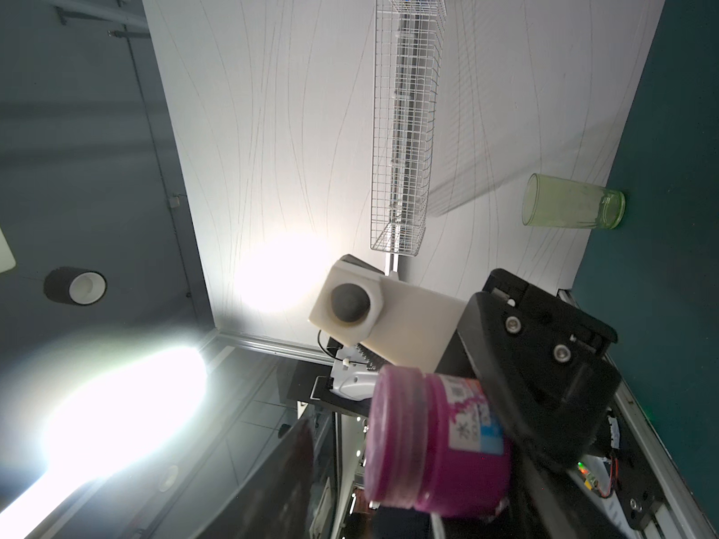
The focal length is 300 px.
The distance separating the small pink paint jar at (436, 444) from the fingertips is 2cm.
